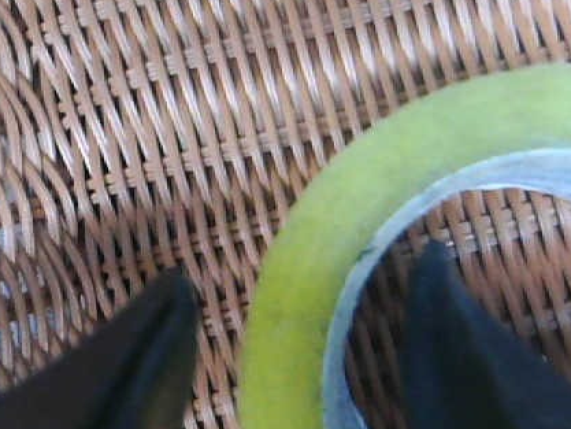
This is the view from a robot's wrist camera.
the spot at pixel (301,374) depth (meters): 0.121
the spot at pixel (184,226) camera depth (meters): 0.178
true distance the spot at pixel (301,374) to the spot at pixel (553,13) (meters): 0.113
the spot at pixel (453,63) depth from viewpoint (meters): 0.171
depth at the spot at pixel (129,196) (meters): 0.180
